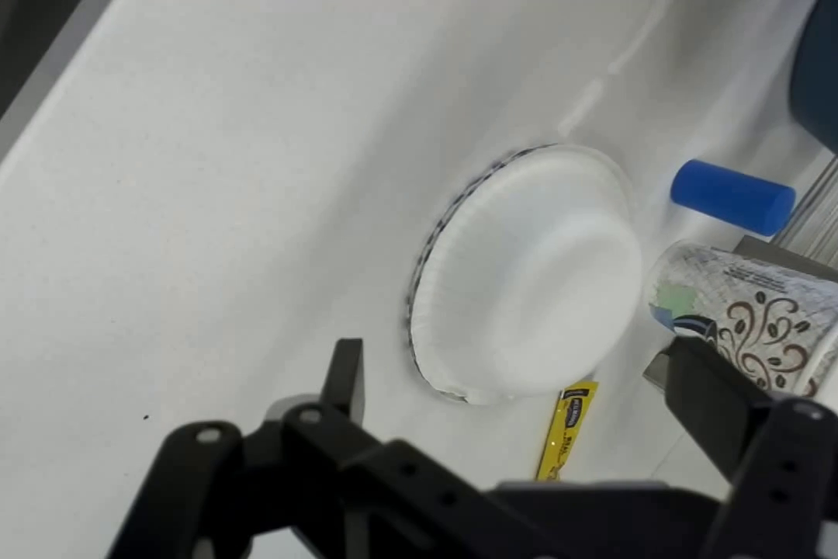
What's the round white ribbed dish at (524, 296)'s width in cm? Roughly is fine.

12

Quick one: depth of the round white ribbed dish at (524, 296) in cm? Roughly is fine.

27

